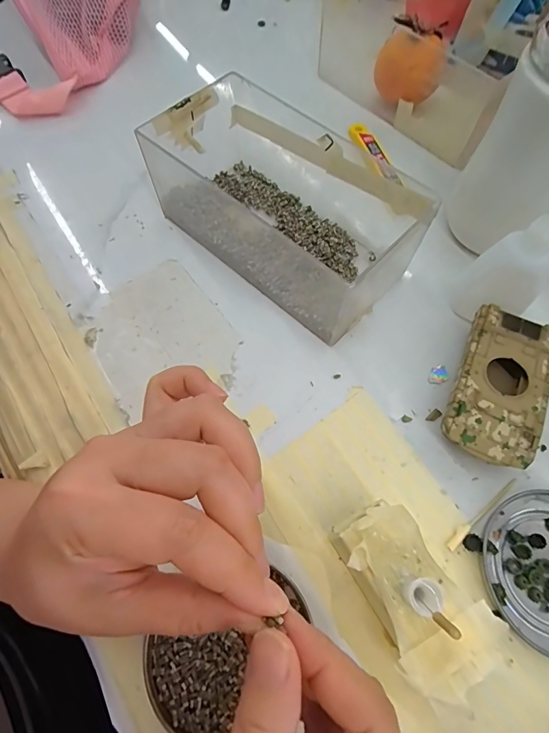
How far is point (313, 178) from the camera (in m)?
0.25
